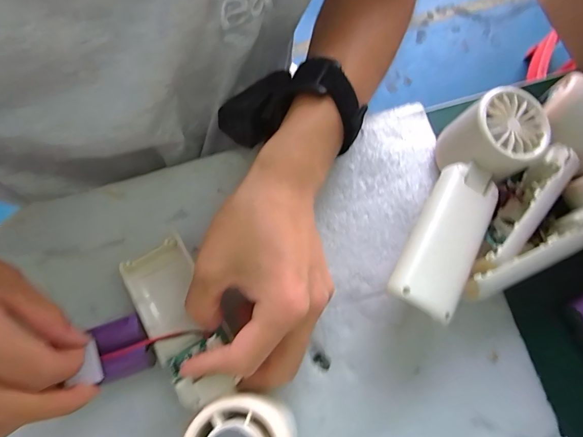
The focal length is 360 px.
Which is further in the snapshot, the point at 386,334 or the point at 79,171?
the point at 79,171

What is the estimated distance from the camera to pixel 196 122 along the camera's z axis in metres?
0.28

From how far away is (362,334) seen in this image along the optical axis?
0.785 feet

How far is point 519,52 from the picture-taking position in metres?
1.16

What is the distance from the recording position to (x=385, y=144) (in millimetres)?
280

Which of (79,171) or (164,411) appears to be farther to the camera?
(79,171)

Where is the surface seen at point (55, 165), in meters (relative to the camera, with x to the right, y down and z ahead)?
(-0.176, -0.039, 0.282)

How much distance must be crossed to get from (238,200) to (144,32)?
0.10m

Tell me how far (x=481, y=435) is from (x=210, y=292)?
197 mm

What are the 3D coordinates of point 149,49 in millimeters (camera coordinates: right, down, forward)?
(-76, -91, 203)

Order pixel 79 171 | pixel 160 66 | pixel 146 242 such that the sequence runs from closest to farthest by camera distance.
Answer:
1. pixel 160 66
2. pixel 146 242
3. pixel 79 171

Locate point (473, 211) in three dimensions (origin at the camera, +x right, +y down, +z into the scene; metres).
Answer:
(0.115, -0.004, 0.219)

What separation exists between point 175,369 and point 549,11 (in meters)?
0.41

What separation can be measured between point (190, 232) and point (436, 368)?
7.67 inches

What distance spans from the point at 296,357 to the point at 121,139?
0.573 feet

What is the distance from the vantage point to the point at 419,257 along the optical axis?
20.7 cm

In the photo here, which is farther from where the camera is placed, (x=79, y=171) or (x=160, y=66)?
(x=79, y=171)

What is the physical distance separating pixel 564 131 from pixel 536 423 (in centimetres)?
20.7

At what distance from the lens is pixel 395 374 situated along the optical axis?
0.757 feet

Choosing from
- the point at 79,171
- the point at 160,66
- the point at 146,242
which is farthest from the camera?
the point at 79,171

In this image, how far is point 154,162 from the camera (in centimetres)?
29.6

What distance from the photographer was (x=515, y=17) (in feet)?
3.92

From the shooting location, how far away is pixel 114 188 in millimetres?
271
